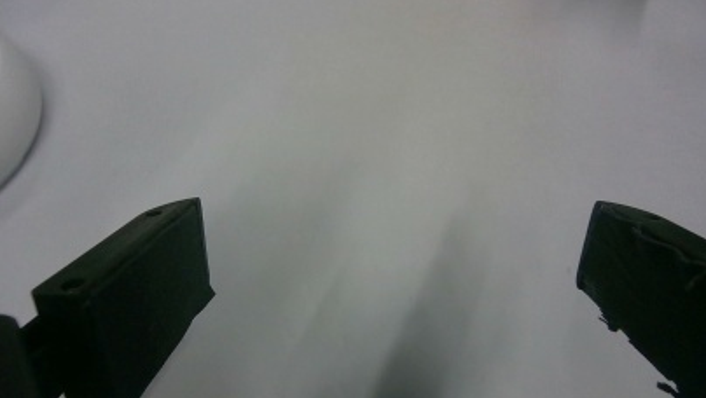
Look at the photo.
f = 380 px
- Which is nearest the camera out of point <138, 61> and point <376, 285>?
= point <376, 285>
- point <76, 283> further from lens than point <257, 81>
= nope
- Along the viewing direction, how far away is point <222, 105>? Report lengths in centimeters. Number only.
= 18.9
